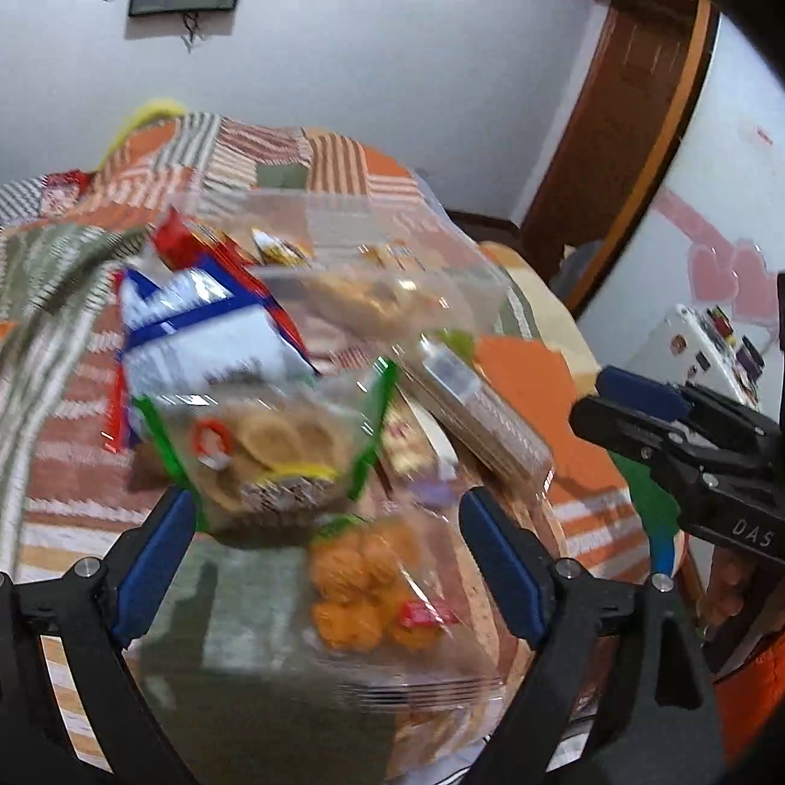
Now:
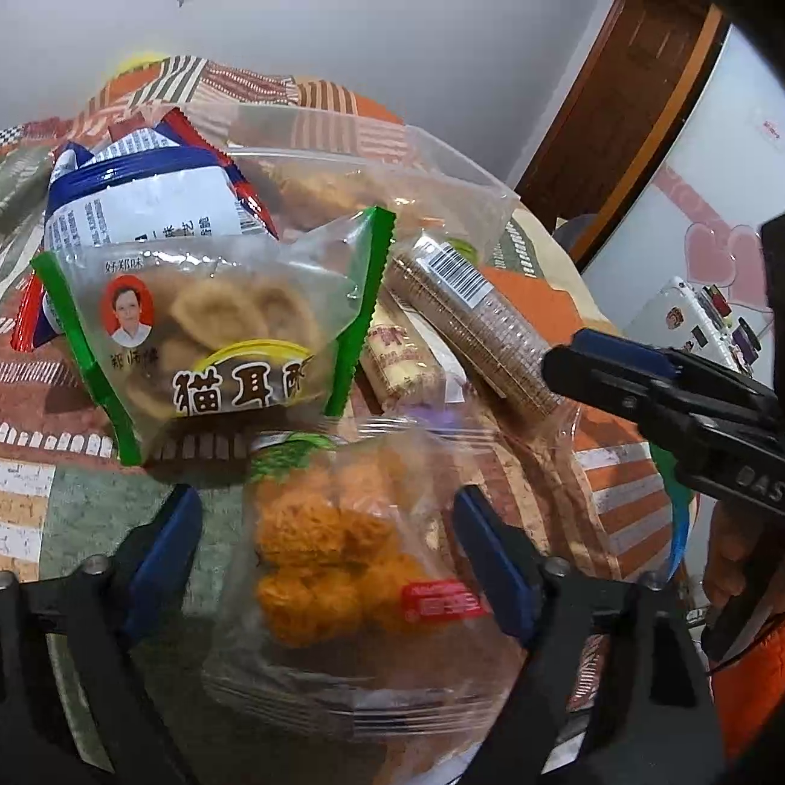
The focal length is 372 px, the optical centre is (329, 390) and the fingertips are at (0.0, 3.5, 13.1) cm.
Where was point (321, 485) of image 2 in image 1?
[353, 545]
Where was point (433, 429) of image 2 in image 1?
[432, 504]
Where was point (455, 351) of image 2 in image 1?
[450, 434]
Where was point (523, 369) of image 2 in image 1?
[503, 449]
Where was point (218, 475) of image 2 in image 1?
[271, 539]
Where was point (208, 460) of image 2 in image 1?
[261, 527]
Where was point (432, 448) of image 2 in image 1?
[430, 521]
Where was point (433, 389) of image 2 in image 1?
[429, 472]
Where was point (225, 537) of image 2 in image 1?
[278, 583]
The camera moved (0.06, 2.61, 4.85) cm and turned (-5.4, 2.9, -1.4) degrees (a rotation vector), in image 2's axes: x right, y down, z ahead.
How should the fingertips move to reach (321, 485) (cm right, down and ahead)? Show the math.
Match in image 1: (353, 545)
Lens distortion: too large to triangulate
Depth ≈ 9.7 cm
Right of the camera = (x − centre x) × depth / focal length = (321 − 329) × 9.7 / 372 = -0.2 cm
Down from the camera = (y − centre y) × depth / focal length = (485 − 390) × 9.7 / 372 = 2.5 cm
From the fingertips = (right, down, depth) − fingertips = (-0.2, 2.5, 9.7) − (0.0, 3.5, 13.1) = (-0.2, -1.0, -3.4) cm
Between the fingers? maybe
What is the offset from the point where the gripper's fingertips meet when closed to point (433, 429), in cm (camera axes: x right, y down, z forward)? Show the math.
Match in image 1: (432, 504)
Lens distortion: too large to triangulate
Depth ≈ 14.5 cm
Right of the camera ≈ 4.2 cm
Down from the camera ≈ 1.6 cm
From the fingertips = (right, down, depth) − fingertips = (4.2, 1.6, 14.5) − (0.0, 3.5, 13.1) = (4.2, -1.9, 1.4) cm
Between the fingers? no
